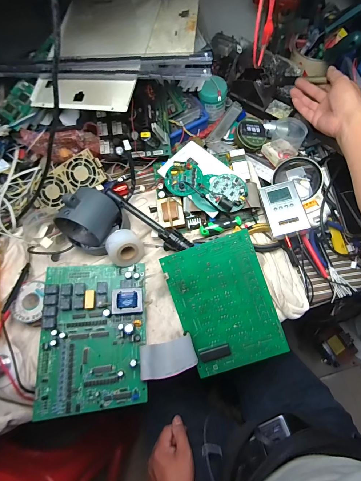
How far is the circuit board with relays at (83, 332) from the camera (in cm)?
43.0
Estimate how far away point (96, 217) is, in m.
0.43
